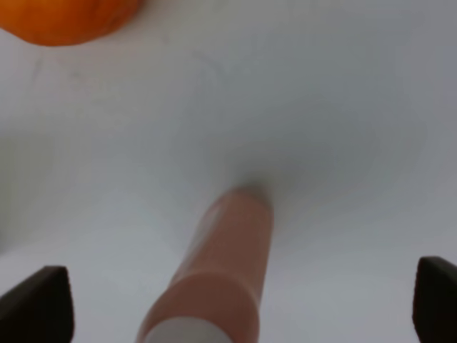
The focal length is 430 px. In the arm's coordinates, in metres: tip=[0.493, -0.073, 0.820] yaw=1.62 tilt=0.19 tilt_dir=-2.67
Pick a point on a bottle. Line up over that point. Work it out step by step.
Bottle: at (222, 265)
Spot straight below the gripper: (250, 197)
Gap right in the picture ≈ -0.008 m
Gap up in the picture ≈ -0.008 m
Picture right, in the arm's axes = (cos(yaw), sin(yaw)) = (cos(1.62), sin(1.62)) = (-0.049, 0.999)
Picture up, in the arm's axes = (-sin(yaw), cos(yaw)) = (-0.999, -0.049)
Move = gap right · picture right + gap up · picture up = -0.008 · (-0.049, 0.999) + (-0.008) · (-0.999, -0.049) = (0.008, -0.008) m
Goal = tip + move = (0.493, -0.073) + (0.008, -0.008) = (0.501, -0.081) m
Distance to move = √(0.008² + (-0.008)²) = 0.011 m
Lined up before moving (within 0.02 m)? 0.011 < 0.02, so yes
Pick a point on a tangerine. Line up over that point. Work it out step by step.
Tangerine: at (63, 17)
Spot straight below the gripper: (250, 197)
Gap right in the picture ≈ -0.064 m
Gap up in the picture ≈ 0.077 m
Picture right, in the arm's axes = (cos(yaw), sin(yaw)) = (cos(1.62), sin(1.62)) = (-0.049, 0.999)
Picture up, in the arm's axes = (-sin(yaw), cos(yaw)) = (-0.999, -0.049)
Move = gap right · picture right + gap up · picture up = -0.064 · (-0.049, 0.999) + 0.077 · (-0.999, -0.049) = (-0.074, -0.068) m
Goal = tip + move = (0.493, -0.073) + (-0.074, -0.068) = (0.419, -0.141) m
Distance to move = √((-0.074)² + (-0.068)²) = 0.100 m
Lined up before moving (within 0.02 m)? 0.100 ≥ 0.02, so no
